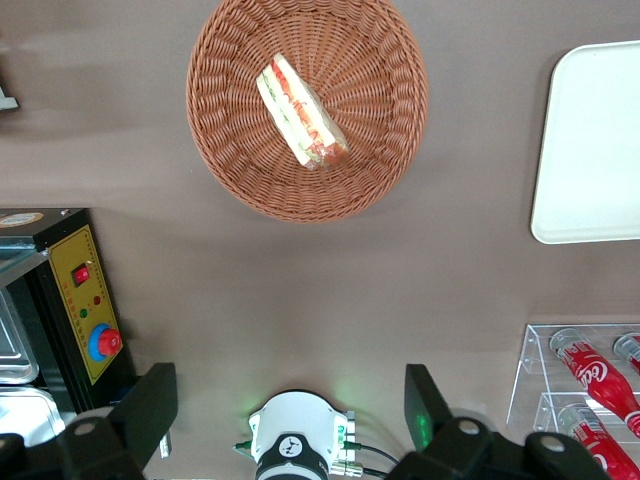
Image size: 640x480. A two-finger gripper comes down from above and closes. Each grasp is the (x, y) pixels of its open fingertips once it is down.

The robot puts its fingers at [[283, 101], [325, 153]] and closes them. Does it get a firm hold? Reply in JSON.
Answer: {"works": false, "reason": "finger_hits_object"}

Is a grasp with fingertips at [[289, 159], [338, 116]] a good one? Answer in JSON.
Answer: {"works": true}

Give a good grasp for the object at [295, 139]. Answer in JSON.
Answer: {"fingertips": [[281, 149], [329, 105]]}

